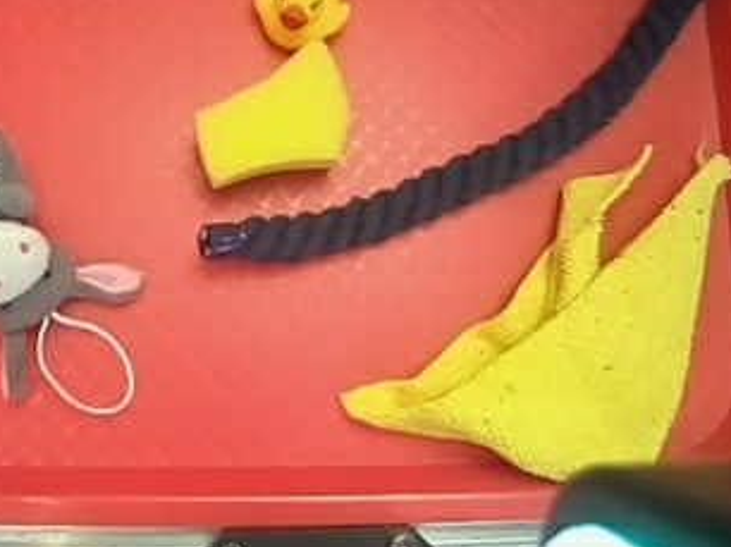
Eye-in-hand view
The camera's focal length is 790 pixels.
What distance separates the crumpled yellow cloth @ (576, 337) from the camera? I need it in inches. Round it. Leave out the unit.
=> 12
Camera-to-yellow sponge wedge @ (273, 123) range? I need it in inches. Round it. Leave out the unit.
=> 11
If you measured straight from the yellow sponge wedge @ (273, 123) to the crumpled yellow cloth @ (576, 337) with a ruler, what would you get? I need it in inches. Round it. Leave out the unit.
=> 5
